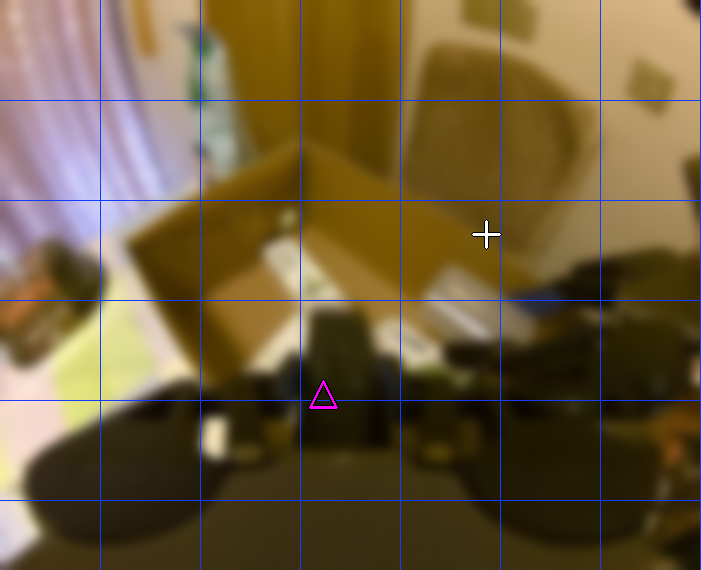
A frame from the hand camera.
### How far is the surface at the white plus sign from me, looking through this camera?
697 mm.

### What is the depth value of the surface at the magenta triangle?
135 mm.

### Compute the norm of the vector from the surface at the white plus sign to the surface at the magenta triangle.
673 mm.

